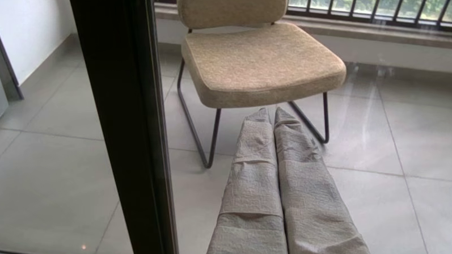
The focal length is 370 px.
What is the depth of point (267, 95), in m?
1.436
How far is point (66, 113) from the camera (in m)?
1.851
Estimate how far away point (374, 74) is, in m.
2.202
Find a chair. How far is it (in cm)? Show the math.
Location: (251, 41)
Edge pixels: (181, 50), (328, 48)
Apparent span = sqrt((328 - 181)^2 + (50 - 48)^2) = 147 px
Actual span ≈ 65.0 cm
Depth = focal length * actual span / apparent span = 370 * 65.0 / 147 = 163.6 cm
